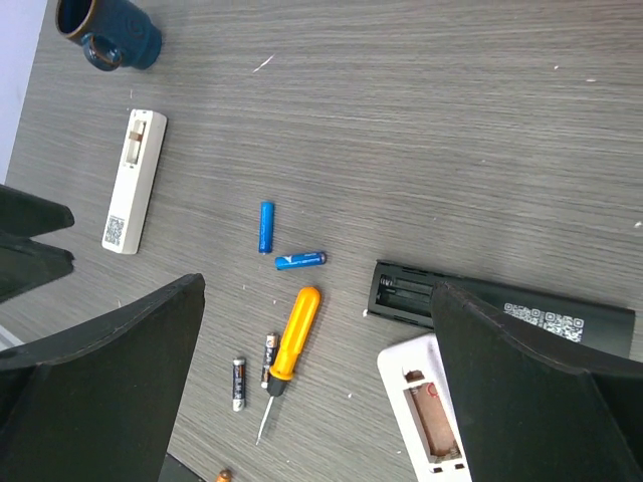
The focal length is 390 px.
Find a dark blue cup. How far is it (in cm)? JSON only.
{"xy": [105, 35], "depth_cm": 37.2}
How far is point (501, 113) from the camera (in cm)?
25.7
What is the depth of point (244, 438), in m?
0.33
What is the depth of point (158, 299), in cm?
11.7
